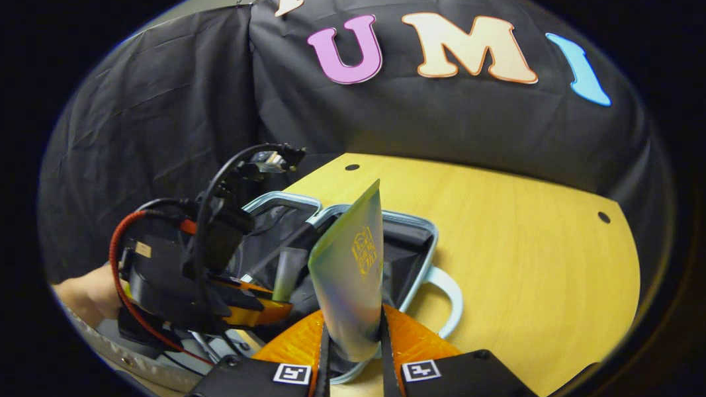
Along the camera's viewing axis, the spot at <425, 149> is sixty-nine centimetres out.
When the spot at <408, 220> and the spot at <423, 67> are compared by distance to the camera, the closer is the spot at <408, 220>.
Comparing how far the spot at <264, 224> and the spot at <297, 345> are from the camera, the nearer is the spot at <297, 345>.
